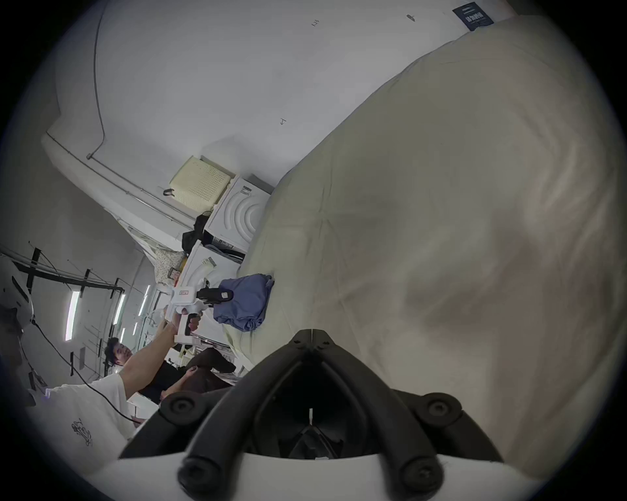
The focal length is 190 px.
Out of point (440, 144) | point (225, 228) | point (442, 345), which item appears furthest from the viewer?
point (225, 228)

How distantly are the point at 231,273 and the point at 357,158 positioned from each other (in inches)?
42.17

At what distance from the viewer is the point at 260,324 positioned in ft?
1.477

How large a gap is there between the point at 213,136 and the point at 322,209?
1.377 m

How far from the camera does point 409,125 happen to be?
28.8 centimetres

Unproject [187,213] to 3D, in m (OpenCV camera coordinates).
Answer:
(-1.439, -0.421, 1.799)

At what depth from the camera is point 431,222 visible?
0.181 metres

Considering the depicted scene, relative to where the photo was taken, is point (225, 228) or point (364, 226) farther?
point (225, 228)

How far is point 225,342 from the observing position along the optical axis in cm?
104.2

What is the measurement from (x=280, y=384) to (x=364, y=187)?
336 mm

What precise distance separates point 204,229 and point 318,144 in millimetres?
936

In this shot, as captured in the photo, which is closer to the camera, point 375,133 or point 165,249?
point 375,133

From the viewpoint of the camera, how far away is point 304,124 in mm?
977

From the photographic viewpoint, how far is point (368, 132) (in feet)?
1.470

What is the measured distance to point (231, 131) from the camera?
1.117 meters

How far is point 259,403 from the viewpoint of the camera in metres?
0.047

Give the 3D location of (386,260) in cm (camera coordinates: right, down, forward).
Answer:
(8.9, 1.3, 21.6)

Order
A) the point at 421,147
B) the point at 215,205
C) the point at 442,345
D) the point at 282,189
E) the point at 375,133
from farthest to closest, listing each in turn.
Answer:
the point at 215,205, the point at 282,189, the point at 375,133, the point at 421,147, the point at 442,345

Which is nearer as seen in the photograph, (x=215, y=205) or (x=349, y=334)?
(x=349, y=334)

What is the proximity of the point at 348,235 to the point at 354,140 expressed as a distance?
375 millimetres

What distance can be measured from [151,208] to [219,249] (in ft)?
4.227

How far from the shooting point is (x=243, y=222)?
51.46 inches

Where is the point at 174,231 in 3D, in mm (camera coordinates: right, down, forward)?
(-1544, -215, 1685)
